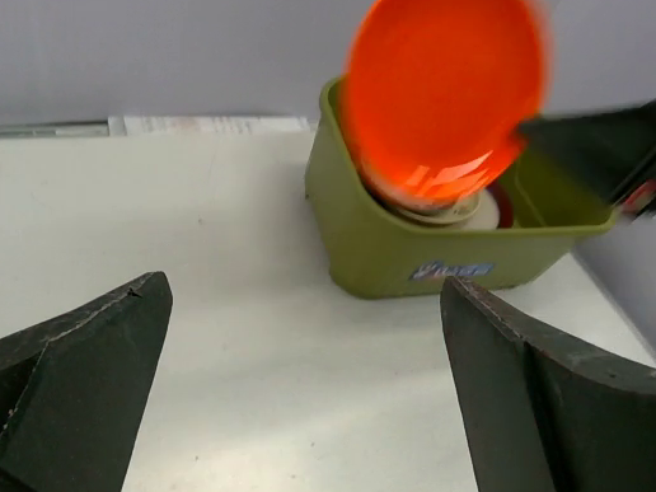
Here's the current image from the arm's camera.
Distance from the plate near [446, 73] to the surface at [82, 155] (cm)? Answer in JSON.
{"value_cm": 52.1}
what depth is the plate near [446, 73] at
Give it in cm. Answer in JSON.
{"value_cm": 32.7}
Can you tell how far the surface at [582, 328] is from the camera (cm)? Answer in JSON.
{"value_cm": 73.6}
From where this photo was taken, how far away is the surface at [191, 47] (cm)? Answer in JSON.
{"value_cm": 68.2}
